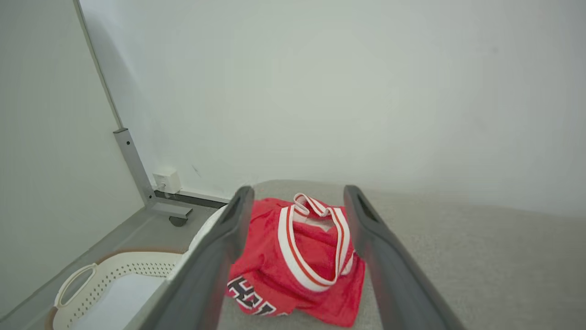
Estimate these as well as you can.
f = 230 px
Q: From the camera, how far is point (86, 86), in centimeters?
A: approx. 67.7 centimeters
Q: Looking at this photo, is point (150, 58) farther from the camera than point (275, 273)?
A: yes
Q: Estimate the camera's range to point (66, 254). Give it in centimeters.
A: approx. 66.4 centimeters
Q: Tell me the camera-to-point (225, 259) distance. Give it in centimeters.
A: approx. 7.3 centimeters
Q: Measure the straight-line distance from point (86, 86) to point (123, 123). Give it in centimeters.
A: approx. 24.2 centimeters
